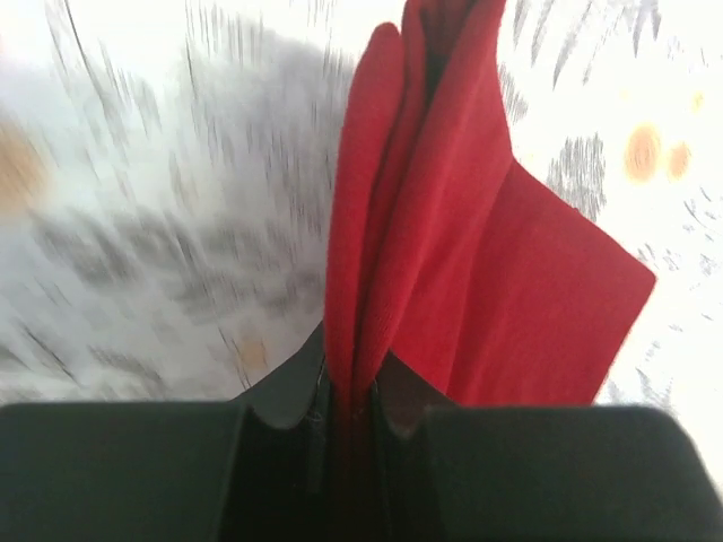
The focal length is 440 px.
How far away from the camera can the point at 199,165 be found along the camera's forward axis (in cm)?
15.6

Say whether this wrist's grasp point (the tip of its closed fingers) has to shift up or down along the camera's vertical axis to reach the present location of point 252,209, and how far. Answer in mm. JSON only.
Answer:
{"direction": "up", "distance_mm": 43}

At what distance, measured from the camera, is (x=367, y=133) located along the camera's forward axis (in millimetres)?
109

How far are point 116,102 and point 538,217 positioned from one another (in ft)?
0.641

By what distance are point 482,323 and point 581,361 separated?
91mm

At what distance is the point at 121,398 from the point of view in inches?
6.35

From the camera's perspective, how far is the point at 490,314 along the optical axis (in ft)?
0.750

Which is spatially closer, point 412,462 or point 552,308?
point 412,462

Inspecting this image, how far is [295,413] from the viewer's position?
0.073m

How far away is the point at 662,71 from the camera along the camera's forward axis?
257mm

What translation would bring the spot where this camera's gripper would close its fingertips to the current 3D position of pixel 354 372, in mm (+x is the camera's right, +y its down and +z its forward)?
(2, 4, -49)

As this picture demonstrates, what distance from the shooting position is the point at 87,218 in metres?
0.145

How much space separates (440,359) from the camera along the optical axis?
0.215 meters

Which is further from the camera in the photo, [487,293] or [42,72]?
[487,293]

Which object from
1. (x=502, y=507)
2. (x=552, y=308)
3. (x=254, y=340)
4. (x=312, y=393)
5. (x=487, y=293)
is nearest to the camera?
(x=502, y=507)

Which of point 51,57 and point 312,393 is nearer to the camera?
point 312,393

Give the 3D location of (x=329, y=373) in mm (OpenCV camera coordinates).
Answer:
(-5, 22, 102)

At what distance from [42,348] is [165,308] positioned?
40 mm

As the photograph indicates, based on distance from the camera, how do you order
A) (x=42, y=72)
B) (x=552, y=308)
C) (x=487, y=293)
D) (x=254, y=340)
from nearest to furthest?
(x=42, y=72)
(x=254, y=340)
(x=487, y=293)
(x=552, y=308)

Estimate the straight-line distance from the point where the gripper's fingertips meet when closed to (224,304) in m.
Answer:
0.053

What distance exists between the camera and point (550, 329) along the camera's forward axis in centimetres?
25.1

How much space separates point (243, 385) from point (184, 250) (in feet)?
0.199

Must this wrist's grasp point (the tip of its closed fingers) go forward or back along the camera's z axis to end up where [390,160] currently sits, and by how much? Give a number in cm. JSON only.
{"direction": "back", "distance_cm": 3.7}

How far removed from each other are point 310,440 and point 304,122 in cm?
13.0

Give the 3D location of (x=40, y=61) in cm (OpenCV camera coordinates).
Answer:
(-9.3, -6.4, 13.0)

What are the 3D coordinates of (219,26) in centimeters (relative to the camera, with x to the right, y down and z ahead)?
(-4.5, -8.5, 15.0)

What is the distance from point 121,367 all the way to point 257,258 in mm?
63
